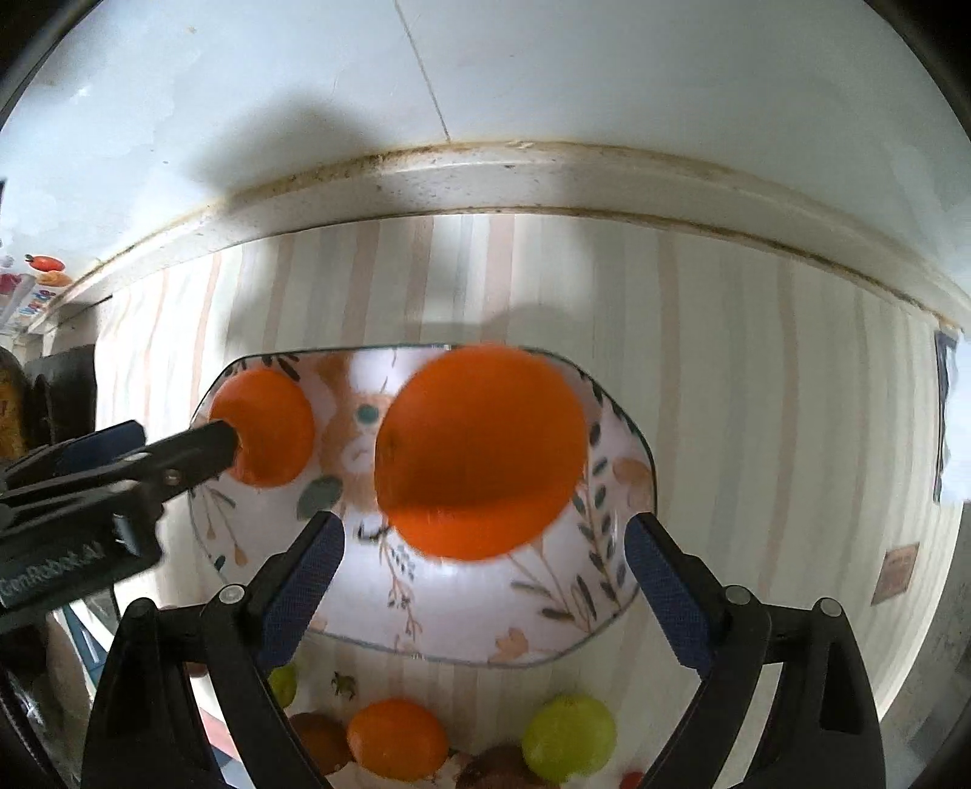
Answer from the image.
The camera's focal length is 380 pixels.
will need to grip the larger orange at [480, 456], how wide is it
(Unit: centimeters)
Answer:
That'd be about 7.2 centimeters.
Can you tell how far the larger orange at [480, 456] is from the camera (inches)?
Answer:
Roughly 4.4 inches.
